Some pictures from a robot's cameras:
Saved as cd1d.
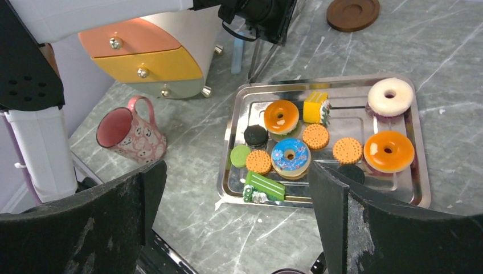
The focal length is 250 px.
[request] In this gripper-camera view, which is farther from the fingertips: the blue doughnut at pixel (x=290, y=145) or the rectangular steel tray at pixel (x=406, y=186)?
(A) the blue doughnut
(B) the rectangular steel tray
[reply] B
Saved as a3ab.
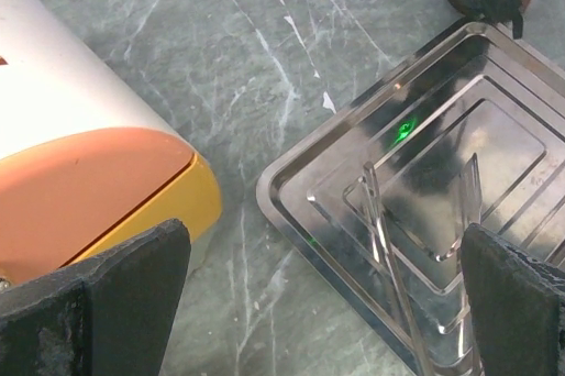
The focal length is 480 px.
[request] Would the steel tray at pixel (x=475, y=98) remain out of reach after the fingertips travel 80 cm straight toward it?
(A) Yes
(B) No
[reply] B
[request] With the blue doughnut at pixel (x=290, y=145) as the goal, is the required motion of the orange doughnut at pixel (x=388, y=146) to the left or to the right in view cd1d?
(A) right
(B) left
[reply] B
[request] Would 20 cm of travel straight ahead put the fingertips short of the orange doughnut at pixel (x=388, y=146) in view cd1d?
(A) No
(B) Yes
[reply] A
